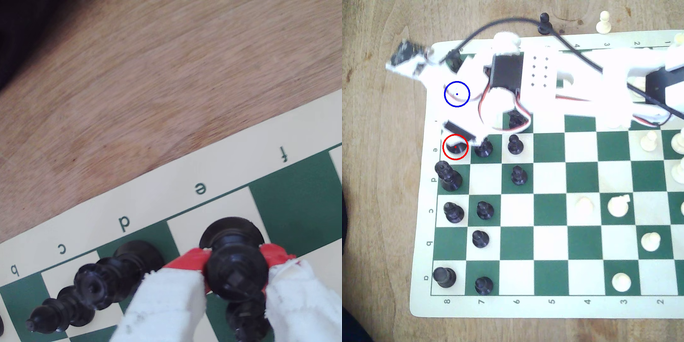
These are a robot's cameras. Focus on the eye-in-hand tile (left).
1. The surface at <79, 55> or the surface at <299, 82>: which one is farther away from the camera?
the surface at <79, 55>
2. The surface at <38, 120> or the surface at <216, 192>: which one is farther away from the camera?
the surface at <38, 120>
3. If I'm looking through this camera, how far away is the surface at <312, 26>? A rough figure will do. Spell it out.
sixteen centimetres
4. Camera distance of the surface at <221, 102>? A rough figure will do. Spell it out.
seventeen centimetres
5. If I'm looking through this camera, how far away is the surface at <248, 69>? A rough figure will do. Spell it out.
seventeen centimetres
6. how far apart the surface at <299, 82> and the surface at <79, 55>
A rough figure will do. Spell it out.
eleven centimetres
